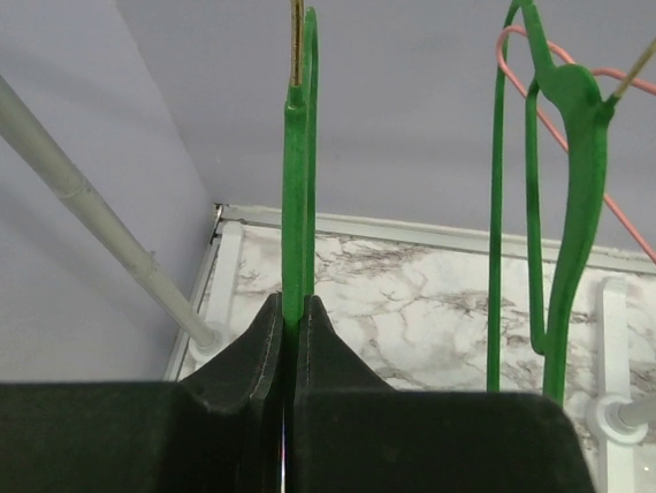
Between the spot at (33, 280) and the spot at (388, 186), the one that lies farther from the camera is the spot at (388, 186).
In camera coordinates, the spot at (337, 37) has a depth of 442mm.
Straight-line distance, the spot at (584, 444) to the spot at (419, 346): 219mm.
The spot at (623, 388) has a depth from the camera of 550mm.
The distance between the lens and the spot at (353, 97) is 505mm.
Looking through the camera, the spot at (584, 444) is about 537mm away.
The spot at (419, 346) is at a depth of 604mm.
